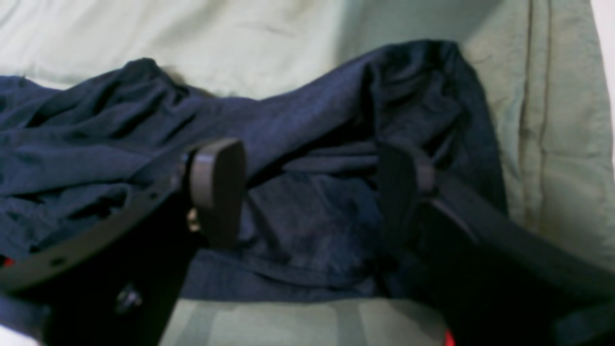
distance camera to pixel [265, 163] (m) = 0.16
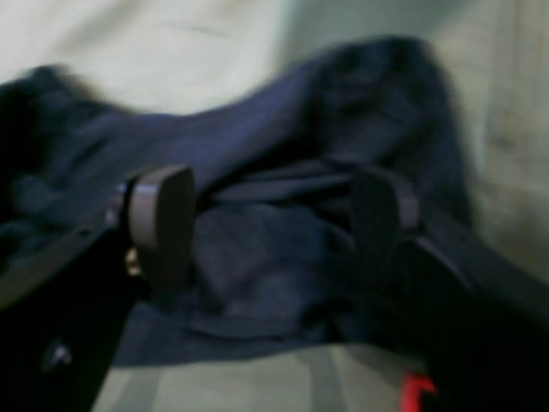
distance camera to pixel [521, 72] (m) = 0.17
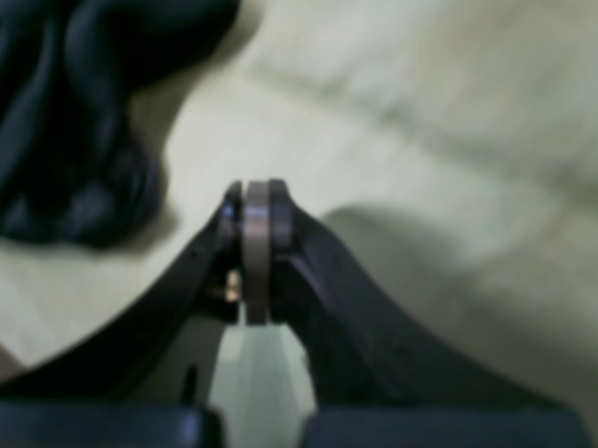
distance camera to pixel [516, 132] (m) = 0.15
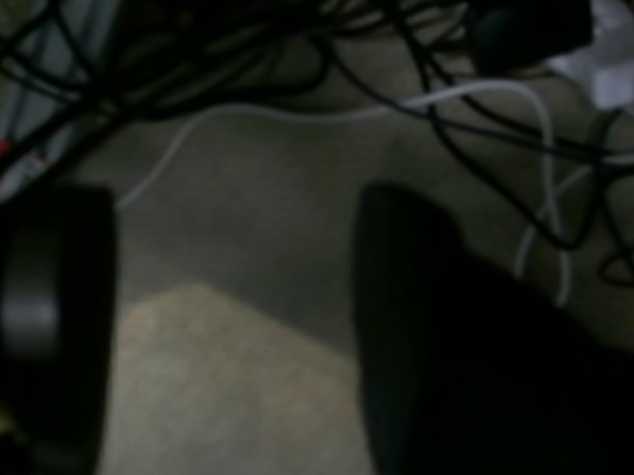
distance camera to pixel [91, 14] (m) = 0.40
